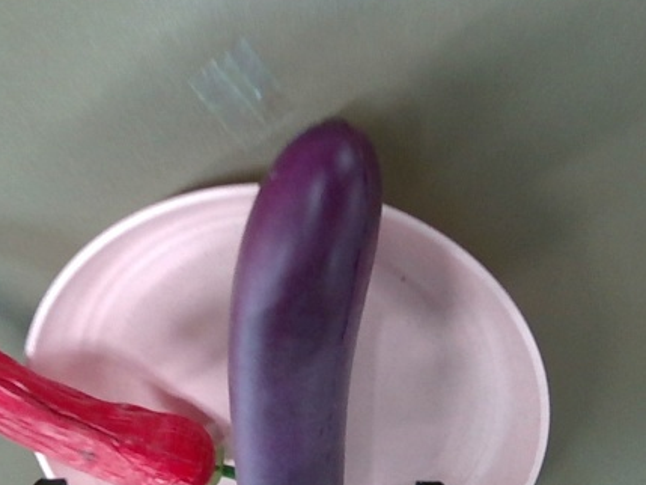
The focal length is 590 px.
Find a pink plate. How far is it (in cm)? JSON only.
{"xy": [447, 393], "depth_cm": 23.7}
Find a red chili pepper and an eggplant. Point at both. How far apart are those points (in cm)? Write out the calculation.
Red chili pepper: at (149, 454), depth ≈ 22.3 cm
Eggplant: at (307, 250), depth ≈ 15.2 cm
Offset in the image plane ≈ 9.4 cm
Depth offset = 22.3 − 15.2 = 7.1 cm
Distance = √(offset in the image plane² + depth offset²) = √(9.4² + 7.1²) = 11.8 cm
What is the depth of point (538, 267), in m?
0.218
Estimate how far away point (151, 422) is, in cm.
22.7
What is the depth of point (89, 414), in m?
0.218
